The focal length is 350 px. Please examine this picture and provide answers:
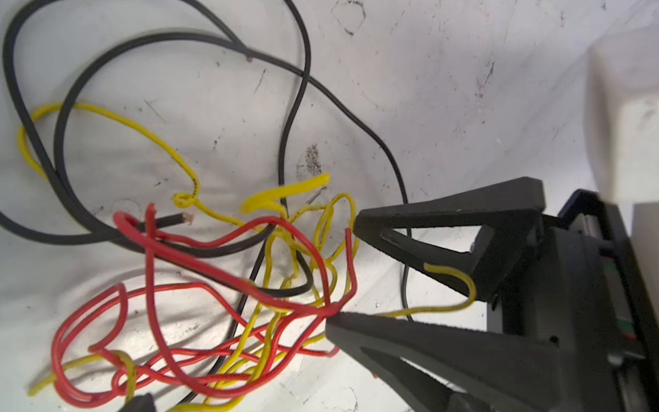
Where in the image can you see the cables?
[247,291]

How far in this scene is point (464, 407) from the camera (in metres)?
0.090

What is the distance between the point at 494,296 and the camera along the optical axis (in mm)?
183

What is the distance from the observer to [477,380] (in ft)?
0.362

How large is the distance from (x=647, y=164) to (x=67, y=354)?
7.90 inches

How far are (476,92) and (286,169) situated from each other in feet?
0.596

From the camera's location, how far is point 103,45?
0.142 m

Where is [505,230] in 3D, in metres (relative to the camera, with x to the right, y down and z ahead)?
(0.075, 0.010, 0.158)

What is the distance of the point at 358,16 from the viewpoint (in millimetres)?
218

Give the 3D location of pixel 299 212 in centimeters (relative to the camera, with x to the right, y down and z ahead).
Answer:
(-1.8, 0.4, 20.3)

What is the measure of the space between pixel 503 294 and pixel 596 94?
0.346 ft

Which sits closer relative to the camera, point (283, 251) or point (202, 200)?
point (202, 200)

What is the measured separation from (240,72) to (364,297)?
151 millimetres

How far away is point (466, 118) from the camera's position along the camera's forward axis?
0.942ft

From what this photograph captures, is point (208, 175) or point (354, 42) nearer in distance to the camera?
point (208, 175)

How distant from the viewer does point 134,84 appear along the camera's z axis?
5.89 inches

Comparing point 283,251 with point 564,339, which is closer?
point 564,339

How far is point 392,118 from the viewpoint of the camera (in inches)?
9.45
